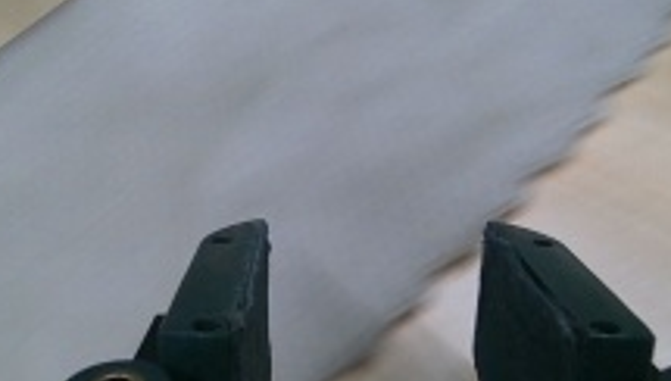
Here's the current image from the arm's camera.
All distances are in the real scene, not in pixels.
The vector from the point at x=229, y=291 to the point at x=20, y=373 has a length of 2.9 inches.
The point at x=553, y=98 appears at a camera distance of 5.9 inches.
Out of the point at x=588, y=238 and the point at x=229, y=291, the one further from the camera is the point at x=588, y=238.
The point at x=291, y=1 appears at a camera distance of 7.0 inches.
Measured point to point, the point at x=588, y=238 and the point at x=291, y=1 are 3.8 inches apart.
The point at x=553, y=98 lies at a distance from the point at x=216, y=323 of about 4.1 inches.
